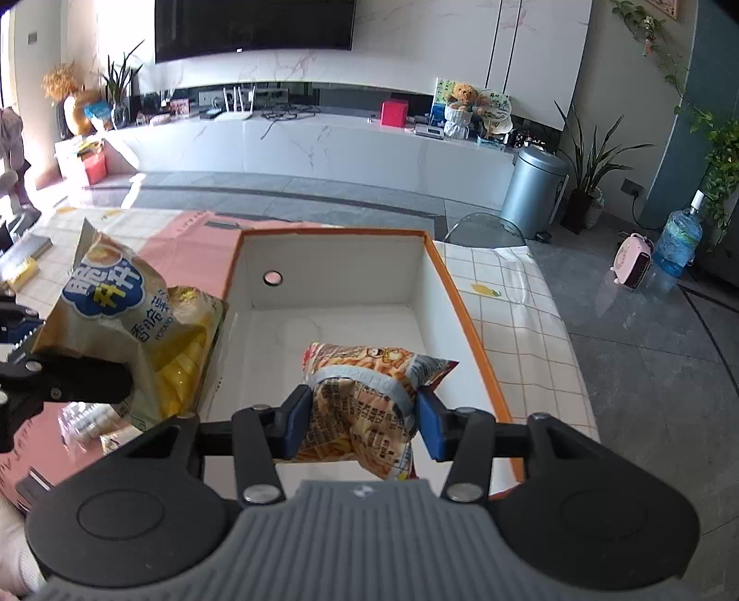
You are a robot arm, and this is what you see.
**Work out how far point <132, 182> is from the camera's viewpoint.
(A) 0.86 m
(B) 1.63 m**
B

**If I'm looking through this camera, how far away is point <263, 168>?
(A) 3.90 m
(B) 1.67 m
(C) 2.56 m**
B

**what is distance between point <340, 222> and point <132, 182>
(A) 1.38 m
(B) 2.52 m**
A

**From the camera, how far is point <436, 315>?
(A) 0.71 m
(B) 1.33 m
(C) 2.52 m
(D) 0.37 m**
D

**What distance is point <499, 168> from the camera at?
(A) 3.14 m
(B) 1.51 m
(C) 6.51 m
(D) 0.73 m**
B

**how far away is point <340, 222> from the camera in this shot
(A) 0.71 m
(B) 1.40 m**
B

